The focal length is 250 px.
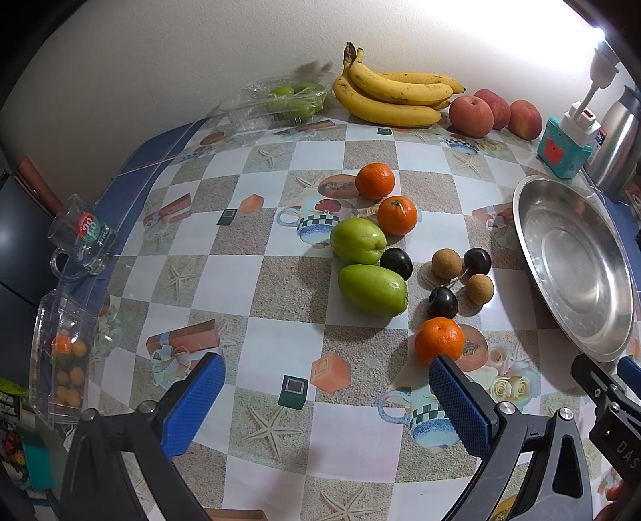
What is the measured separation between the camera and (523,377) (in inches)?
5.83

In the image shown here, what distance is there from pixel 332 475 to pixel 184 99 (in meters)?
0.709

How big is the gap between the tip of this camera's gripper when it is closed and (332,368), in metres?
0.059

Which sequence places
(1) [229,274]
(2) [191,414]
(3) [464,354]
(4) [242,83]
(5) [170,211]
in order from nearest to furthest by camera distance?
(2) [191,414], (3) [464,354], (1) [229,274], (5) [170,211], (4) [242,83]

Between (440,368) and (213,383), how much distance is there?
0.100 meters

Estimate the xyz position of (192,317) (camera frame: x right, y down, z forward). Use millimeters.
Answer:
(-129, 35, 214)

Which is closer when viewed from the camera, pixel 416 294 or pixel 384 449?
pixel 384 449

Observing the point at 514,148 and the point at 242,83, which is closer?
the point at 514,148

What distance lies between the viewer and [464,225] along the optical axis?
0.220 metres

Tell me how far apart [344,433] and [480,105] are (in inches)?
17.38

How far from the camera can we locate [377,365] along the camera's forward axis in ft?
0.579

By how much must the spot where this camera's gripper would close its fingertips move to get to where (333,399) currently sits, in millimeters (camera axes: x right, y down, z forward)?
(7, 52, 37)

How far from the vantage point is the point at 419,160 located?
0.264m

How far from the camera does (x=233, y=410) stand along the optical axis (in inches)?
6.77

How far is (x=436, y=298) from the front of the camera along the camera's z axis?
6.84 inches

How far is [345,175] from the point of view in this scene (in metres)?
0.267

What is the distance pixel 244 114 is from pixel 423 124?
11.23 inches

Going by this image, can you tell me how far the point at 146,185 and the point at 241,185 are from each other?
245 mm

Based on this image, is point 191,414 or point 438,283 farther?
point 438,283

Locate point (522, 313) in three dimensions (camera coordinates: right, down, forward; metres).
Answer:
(0.183, 0.029, 0.173)

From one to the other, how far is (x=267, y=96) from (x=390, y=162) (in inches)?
11.98

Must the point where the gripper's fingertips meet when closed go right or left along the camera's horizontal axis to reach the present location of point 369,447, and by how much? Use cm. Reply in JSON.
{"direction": "right", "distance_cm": 3.3}

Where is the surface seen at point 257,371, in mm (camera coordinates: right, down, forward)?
(-54, 72, 184)

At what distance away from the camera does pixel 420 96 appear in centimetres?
26.2

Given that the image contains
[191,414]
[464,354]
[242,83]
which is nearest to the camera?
[191,414]

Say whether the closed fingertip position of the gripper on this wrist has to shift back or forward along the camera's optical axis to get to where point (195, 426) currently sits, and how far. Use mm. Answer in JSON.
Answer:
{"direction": "back", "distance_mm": 58}

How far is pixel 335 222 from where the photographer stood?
0.786 ft
